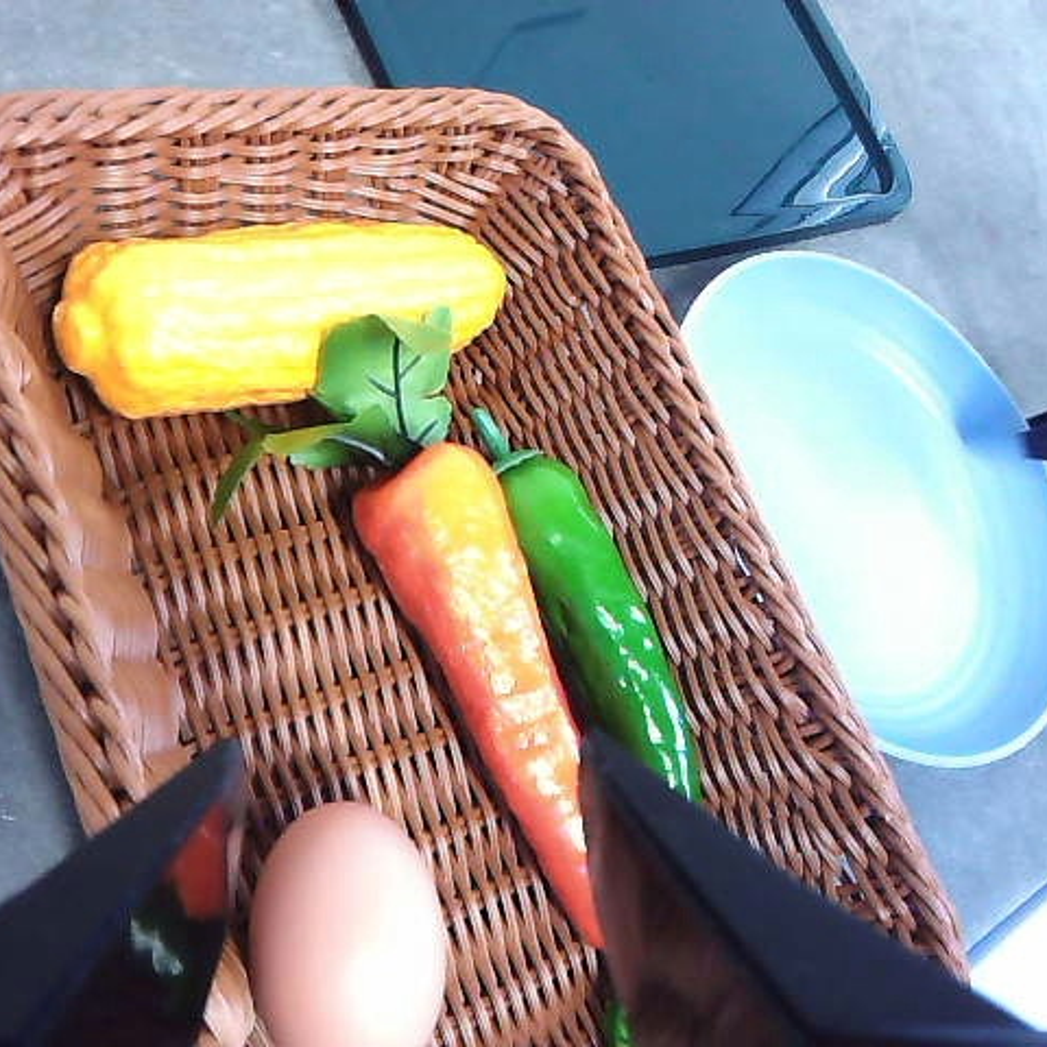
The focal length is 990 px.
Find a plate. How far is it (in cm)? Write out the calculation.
Pixel: (923, 533)
Edge pixels: (787, 251), (1028, 741)
Size in pixels = sqrt((1028 - 787)**2 + (741 - 251)**2) = 546 px
Actual size ~ 20.1 cm
Depth = focal length * actual size / size in pixels = 990 * 20.1 / 546 = 36.4 cm
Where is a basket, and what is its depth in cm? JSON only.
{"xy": [182, 633], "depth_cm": 25.5}
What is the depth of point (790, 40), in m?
0.49
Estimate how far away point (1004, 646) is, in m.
0.39
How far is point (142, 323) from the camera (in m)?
0.23
